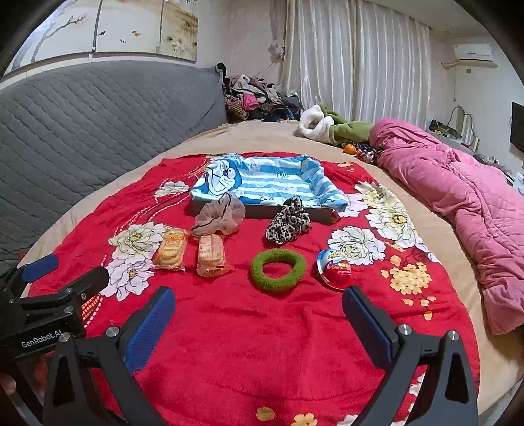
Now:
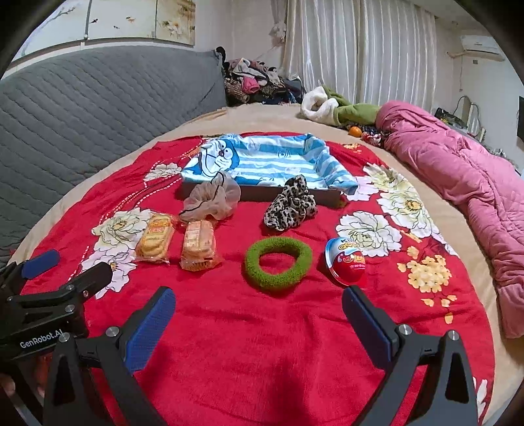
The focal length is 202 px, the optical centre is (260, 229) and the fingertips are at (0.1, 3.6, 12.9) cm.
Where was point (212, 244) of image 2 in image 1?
[222, 254]
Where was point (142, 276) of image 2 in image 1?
[161, 282]
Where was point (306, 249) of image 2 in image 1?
[301, 259]
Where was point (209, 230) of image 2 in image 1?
[219, 243]
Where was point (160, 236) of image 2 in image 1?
[177, 248]
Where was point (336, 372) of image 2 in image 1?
[327, 357]
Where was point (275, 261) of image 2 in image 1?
[275, 269]
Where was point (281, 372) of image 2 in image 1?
[281, 356]
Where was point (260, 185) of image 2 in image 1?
[262, 204]
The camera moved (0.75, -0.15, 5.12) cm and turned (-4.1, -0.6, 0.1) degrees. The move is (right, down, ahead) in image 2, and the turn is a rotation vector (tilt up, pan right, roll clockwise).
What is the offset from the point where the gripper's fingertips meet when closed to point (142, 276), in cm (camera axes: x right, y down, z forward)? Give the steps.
In image 1: (161, 282)
Lens distortion: too large to triangulate
Estimated depth: about 22.5 cm
Right of the camera: about -15.3 cm
Down from the camera: about 6.2 cm
From the fingertips = (right, down, depth) - fingertips = (-15.3, 6.2, 22.5) - (0.1, 3.6, 12.9) = (-15.4, 2.6, 9.6) cm
Is that point where the fingertips would close? no
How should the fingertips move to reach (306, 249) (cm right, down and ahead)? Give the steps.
In image 1: (301, 259)
Lens distortion: small
Corrected for the turn = (301, 259) rotated by (4.1, 0.6, -0.1) degrees = (303, 244)
Parallax in y = 244 - 249 = -5 px, too small to triangulate
Estimated depth: about 23.0 cm
Right of the camera: about 5.4 cm
Down from the camera: about 2.4 cm
From the fingertips = (right, down, depth) - fingertips = (5.4, 2.4, 23.0) - (0.1, 3.6, 12.9) = (5.3, -1.2, 10.1) cm
Is that point where the fingertips would close? no
